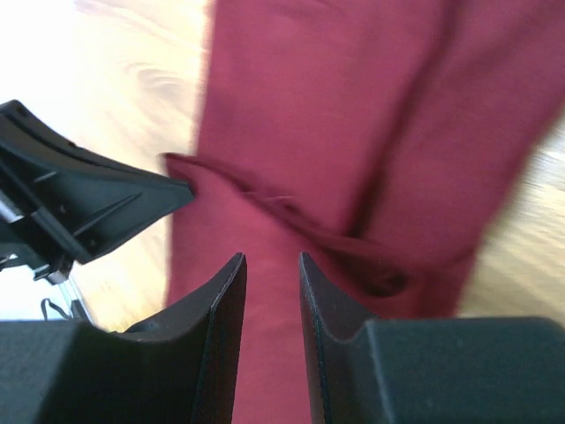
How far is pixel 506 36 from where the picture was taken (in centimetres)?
13.5

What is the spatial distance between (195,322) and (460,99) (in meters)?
0.142

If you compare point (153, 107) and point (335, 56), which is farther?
point (153, 107)

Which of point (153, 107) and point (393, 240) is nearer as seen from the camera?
point (393, 240)

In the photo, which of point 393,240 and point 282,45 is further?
point 282,45

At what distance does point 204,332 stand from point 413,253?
0.124 m

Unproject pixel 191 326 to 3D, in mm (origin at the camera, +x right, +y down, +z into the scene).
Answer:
(-20, 24, 74)

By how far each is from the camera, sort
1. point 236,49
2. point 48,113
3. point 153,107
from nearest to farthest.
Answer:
point 236,49 < point 153,107 < point 48,113

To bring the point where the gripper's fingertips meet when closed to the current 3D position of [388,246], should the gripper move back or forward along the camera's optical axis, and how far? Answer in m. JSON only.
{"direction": "forward", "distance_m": 0.028}

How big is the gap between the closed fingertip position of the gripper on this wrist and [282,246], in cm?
7.4

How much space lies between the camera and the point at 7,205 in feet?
0.631

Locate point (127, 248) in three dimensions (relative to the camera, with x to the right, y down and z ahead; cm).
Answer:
(-18.7, 4.0, 41.4)

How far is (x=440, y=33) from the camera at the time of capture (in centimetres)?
15.0

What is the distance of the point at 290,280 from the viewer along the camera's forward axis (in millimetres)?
224

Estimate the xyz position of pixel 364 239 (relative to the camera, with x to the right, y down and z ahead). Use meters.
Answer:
(0.043, 0.013, 0.186)

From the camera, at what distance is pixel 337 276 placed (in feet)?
0.633

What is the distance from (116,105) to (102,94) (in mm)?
45

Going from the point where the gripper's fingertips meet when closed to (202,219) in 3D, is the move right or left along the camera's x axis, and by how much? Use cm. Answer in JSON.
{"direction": "left", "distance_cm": 5.9}

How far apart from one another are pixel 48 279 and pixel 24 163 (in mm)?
73

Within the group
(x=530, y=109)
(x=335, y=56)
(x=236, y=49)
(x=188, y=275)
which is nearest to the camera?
(x=530, y=109)

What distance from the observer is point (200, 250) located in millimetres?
282

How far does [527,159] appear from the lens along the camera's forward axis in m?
0.137

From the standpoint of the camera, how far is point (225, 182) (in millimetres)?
255

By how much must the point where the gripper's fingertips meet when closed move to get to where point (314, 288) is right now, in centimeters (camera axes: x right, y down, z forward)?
(1.4, 0.2, -4.7)

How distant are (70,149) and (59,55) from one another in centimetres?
44.2

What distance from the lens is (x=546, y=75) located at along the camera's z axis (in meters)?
0.130

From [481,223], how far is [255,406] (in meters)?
0.206
